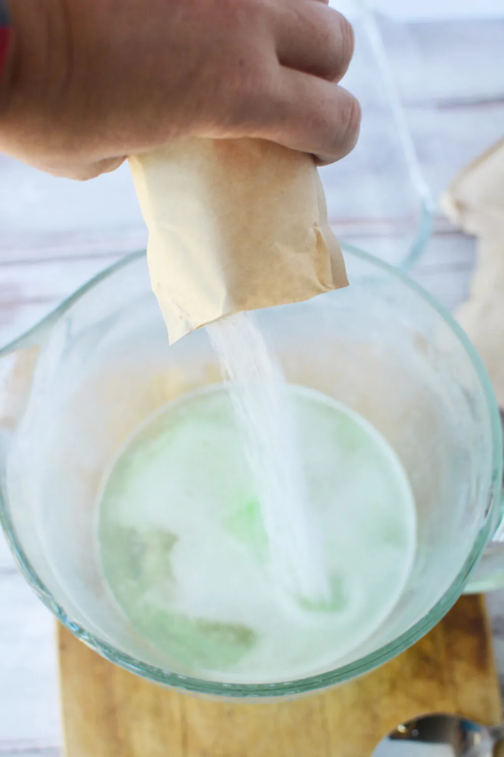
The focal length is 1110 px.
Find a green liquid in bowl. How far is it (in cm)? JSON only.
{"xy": [225, 542], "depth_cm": 45.7}
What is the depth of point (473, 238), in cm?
55.4
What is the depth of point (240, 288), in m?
0.320
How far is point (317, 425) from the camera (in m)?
0.489
